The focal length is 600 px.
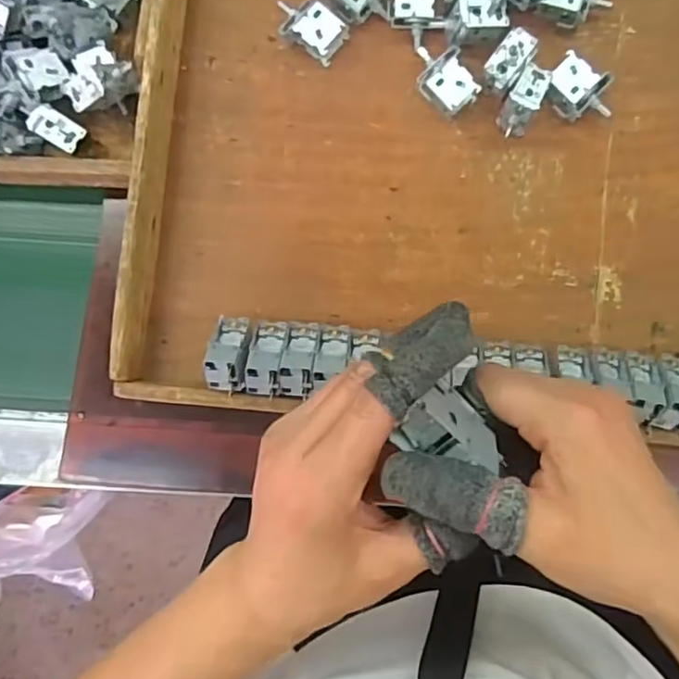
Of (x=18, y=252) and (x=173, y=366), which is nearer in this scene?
(x=173, y=366)

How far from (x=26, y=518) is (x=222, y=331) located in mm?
609

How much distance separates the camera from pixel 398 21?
445 millimetres

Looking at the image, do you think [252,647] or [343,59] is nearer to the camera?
[252,647]

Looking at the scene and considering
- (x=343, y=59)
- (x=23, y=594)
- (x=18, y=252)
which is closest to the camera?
(x=343, y=59)

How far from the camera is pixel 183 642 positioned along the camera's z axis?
295mm

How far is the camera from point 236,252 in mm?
474

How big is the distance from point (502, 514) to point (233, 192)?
0.338m

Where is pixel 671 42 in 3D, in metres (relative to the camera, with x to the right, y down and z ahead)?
(0.265, -0.238, 0.443)

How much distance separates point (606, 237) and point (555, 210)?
0.045 m

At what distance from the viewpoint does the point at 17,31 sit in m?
0.484

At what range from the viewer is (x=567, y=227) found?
452 millimetres

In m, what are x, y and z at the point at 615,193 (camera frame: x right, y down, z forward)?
(0.216, -0.115, 0.447)

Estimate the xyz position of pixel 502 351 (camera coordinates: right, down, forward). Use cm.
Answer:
(12.0, 0.8, 43.5)

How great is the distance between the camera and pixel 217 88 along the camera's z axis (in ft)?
1.555

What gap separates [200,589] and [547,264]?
1.066 feet

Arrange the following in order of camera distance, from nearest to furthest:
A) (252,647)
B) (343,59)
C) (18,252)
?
(252,647), (343,59), (18,252)

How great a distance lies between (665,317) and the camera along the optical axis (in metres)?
0.449

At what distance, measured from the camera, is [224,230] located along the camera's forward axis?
1.558 ft

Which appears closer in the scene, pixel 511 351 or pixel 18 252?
pixel 511 351

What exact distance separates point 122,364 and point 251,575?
0.755 feet

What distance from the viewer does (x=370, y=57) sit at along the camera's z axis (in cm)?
45.8

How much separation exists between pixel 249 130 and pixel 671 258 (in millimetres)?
346
